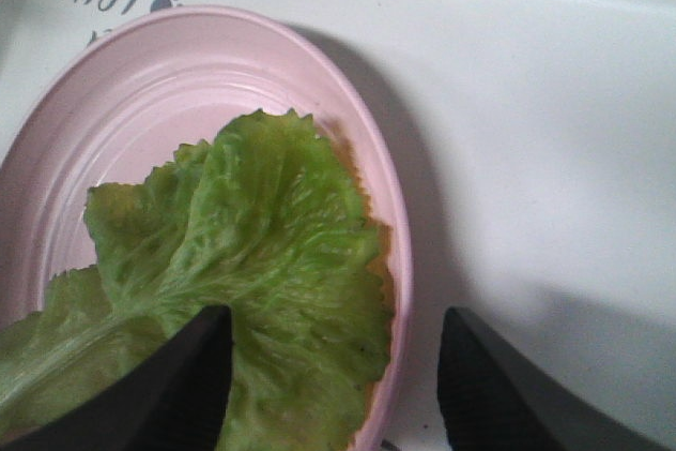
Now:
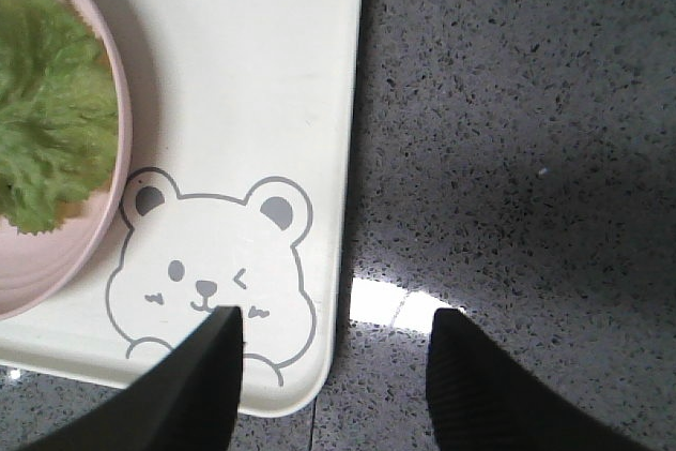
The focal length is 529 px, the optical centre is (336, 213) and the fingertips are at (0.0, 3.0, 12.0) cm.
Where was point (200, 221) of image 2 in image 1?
out of view
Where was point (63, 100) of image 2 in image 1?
[298, 300]
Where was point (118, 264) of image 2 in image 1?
out of view
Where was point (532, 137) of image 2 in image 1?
out of view
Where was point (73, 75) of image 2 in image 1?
[326, 275]
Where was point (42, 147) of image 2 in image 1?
[242, 358]
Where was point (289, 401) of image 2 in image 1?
out of view
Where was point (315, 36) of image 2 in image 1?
out of view
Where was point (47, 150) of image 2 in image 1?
[249, 368]
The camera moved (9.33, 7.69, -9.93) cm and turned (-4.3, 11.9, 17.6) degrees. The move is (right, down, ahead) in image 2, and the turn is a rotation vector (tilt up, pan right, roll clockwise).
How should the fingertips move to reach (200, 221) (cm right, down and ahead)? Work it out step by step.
Match in image 1: out of view, so can't triangulate
Depth ≈ 26.1 cm
Right of the camera = (x - centre x) · depth / focal length = (200 - 336) · 26.1 / 529 = -6.7 cm
Down from the camera = (y - centre y) · depth / focal length = (221 - 213) · 26.1 / 529 = 0.4 cm
Offset = (right, down, depth) - fingertips = (-6.7, 0.4, 26.1) - (0.0, 3.0, 12.0) = (-6.7, -2.6, 14.1) cm
Is that point where the fingertips would close? no
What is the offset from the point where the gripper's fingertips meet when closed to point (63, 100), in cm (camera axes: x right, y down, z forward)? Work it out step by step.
Match in image 1: (298, 300)
Lens distortion: small
Corrected for the turn = (298, 300) rotated by (4.3, -11.9, -17.6) degrees = (210, 287)
Shift in y = 287 - 100 = 187 px
Pixels from centre = 287 - 213 = 74 px
Depth = (focal length · move down - pixels from centre · move ahead) / shift = (529 · 7.69 - 74 · (-9.93)) / 187 = (4068.01 - (-734.82)) / 187 = 4802.83 / 187 = 25.7 cm
Right of the camera ≈ -13.1 cm
Down from the camera ≈ -5.4 cm
Offset = (right, down, depth) - fingertips = (-13.1, -5.4, 25.7) - (0.0, 3.0, 12.0) = (-13.1, -8.4, 13.7) cm
Is that point where the fingertips would close? no
